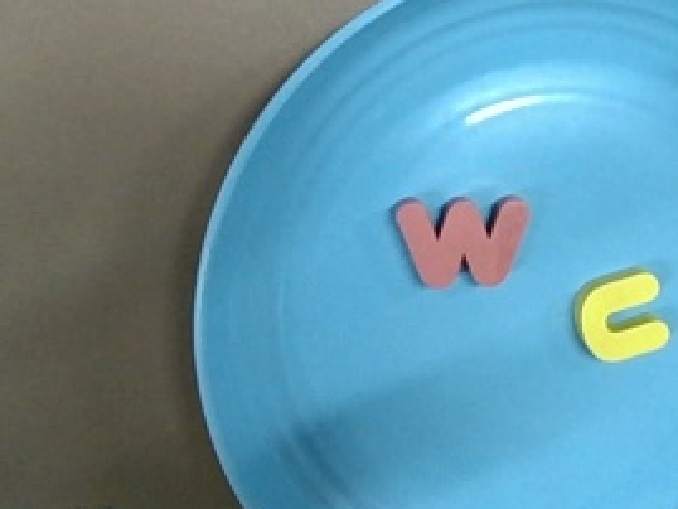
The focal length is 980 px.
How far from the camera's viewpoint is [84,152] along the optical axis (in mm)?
263

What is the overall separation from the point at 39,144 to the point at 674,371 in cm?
18.4

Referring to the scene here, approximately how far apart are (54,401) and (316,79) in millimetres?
115

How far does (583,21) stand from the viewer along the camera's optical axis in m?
0.247

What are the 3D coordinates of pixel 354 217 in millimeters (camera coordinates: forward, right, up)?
(263, 5, 10)

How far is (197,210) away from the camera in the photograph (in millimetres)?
267

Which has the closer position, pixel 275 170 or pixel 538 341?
pixel 275 170

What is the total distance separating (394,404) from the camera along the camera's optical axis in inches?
10.82

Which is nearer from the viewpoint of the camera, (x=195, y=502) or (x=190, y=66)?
(x=190, y=66)

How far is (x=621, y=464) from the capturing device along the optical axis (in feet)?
0.920

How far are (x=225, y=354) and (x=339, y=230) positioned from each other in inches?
1.68

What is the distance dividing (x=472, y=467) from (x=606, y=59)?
0.120 metres

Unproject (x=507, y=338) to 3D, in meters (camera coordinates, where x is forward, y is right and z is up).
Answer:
(0.272, 0.047, -0.023)

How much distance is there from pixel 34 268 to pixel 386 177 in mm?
95

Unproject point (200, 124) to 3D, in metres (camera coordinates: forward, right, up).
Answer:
(0.262, -0.036, 0.034)

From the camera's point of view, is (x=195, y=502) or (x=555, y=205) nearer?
(x=555, y=205)

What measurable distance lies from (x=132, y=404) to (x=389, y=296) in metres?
0.076

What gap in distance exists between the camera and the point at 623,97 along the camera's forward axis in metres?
0.257

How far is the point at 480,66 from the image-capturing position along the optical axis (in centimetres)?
25.3

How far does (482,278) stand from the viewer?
0.263 metres

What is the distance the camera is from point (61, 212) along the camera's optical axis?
0.267m
